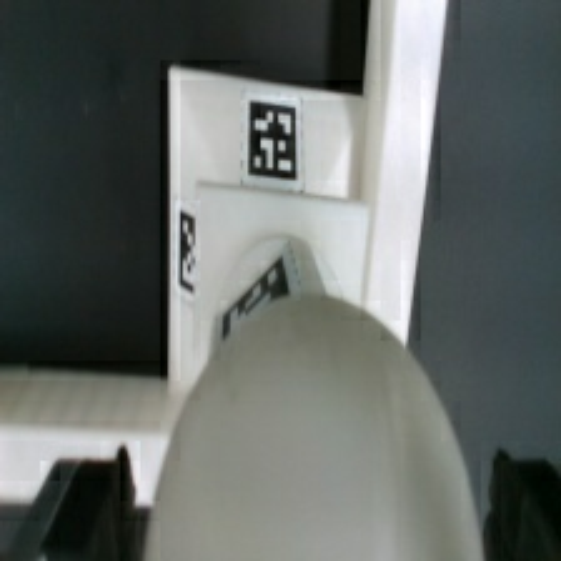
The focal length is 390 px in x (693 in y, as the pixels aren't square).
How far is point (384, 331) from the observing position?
0.069m

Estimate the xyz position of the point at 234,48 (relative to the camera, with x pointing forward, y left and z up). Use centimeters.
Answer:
(17.4, 2.2, 5.6)

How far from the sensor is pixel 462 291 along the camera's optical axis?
209mm

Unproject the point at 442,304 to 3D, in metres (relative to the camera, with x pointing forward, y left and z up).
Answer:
(0.209, -0.083, -0.008)

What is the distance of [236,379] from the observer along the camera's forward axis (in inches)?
2.41

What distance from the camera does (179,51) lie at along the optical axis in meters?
0.171

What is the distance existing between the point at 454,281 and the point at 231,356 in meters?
0.173

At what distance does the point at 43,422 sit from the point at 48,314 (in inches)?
1.15

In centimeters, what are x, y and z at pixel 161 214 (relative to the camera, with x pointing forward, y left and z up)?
(18.3, 5.7, 1.6)

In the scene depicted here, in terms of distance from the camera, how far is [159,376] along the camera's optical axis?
198 millimetres

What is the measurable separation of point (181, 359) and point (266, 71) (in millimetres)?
84

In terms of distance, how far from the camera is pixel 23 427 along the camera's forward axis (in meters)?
0.169

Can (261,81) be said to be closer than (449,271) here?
Yes

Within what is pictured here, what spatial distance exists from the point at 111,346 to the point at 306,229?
115mm

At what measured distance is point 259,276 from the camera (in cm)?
11.4

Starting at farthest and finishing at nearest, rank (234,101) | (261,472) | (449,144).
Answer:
(449,144) → (234,101) → (261,472)

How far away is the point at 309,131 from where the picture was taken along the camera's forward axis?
0.169 m

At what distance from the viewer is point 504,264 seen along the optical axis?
21.0cm

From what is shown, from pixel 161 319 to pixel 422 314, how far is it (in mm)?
133

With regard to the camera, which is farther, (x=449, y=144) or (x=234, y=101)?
(x=449, y=144)

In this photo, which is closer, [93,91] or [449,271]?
[93,91]

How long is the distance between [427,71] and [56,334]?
0.177m

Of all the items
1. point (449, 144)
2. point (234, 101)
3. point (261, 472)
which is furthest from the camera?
point (449, 144)
